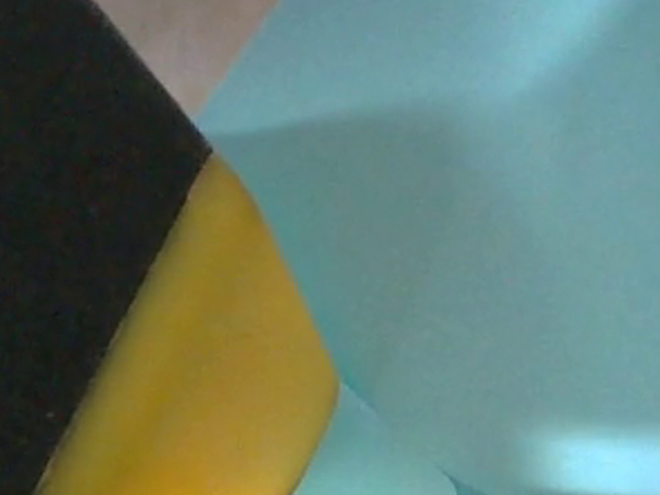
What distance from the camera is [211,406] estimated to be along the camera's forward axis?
0.07 meters

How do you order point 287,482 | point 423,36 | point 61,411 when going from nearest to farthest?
point 61,411, point 287,482, point 423,36

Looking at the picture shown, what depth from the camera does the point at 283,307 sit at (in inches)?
3.02

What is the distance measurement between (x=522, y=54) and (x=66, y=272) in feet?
0.22

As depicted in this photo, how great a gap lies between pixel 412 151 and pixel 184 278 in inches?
2.09

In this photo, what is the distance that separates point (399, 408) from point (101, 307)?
0.05m

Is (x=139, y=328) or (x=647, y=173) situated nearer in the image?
(x=139, y=328)

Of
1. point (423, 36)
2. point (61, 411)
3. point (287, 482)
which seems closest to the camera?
point (61, 411)

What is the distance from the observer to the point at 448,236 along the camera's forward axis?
4.19 inches

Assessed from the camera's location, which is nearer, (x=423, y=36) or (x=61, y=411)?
(x=61, y=411)

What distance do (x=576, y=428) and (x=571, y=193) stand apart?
27 millimetres

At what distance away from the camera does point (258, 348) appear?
75 mm

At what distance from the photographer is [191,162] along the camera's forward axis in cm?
6.5

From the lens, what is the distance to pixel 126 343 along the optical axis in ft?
0.21

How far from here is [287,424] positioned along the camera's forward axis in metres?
0.09

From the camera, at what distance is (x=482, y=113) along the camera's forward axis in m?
0.11

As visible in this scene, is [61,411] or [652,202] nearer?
[61,411]

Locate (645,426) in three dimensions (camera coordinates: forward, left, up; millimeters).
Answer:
(90, -34, -19)

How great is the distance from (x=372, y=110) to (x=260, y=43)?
0.071 ft

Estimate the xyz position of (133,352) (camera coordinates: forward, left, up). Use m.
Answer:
(0.064, 0.014, -0.008)

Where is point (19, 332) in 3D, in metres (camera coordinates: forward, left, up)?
(0.060, 0.020, -0.006)

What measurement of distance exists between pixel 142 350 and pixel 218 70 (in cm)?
7.3

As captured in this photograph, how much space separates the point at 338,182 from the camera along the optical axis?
0.378 feet
